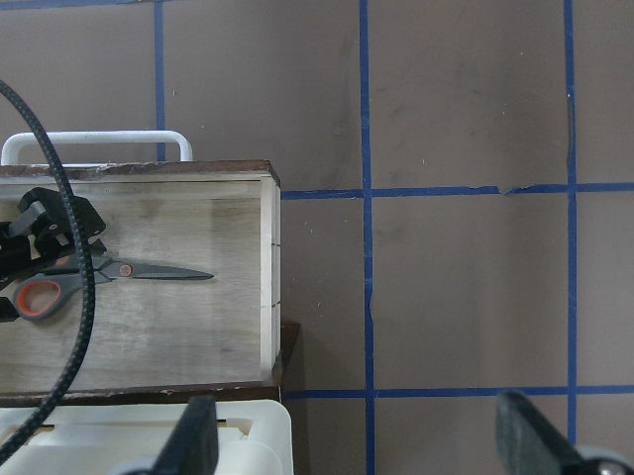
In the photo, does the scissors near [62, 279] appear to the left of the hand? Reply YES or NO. YES
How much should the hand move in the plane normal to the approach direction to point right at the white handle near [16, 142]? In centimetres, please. left 28.3 cm, then up 11.7 cm
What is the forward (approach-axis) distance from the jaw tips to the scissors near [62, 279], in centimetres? 26.1 cm
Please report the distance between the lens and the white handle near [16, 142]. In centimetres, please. 40.6 cm
